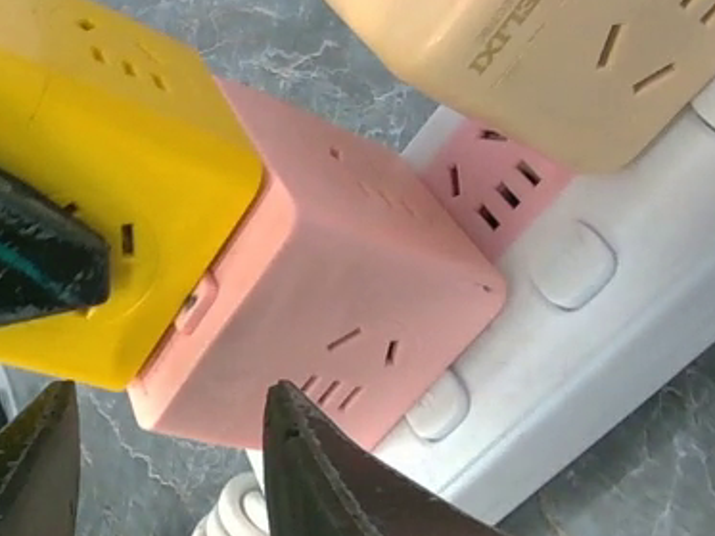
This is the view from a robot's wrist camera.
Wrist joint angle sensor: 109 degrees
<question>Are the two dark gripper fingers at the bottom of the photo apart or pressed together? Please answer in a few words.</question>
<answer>They are apart.</answer>
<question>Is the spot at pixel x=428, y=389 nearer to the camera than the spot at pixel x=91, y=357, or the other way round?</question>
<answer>The spot at pixel x=91, y=357 is nearer.</answer>
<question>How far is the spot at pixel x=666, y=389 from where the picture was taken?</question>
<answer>Somewhere near 196 mm.</answer>
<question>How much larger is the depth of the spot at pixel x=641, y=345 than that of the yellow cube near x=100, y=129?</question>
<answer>The spot at pixel x=641, y=345 is farther by 41 mm.</answer>
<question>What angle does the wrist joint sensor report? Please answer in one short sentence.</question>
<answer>The wrist joint sensor reports an angle of 109 degrees.</answer>
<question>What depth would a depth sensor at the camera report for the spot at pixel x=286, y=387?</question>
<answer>Around 139 mm.</answer>
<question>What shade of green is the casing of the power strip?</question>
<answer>It is white, not green.</answer>
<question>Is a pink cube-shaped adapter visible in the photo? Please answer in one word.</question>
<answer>Yes</answer>
